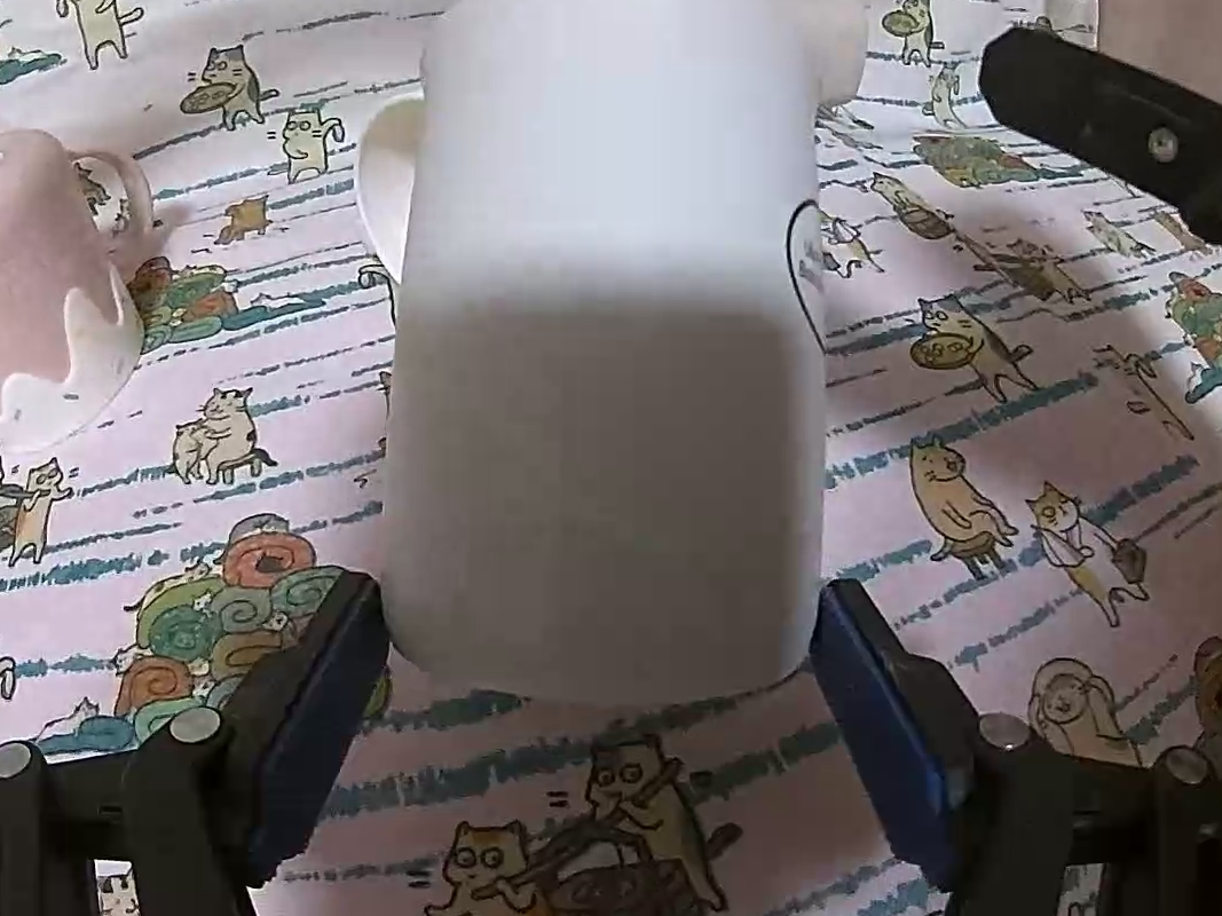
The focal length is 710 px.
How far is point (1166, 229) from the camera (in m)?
0.28
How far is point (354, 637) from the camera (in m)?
0.10
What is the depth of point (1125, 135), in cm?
7.7
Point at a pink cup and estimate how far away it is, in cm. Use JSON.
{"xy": [1, 274], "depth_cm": 15.5}
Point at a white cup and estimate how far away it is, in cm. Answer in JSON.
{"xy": [606, 428], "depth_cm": 8.9}
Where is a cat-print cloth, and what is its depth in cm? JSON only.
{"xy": [536, 915], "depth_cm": 10.9}
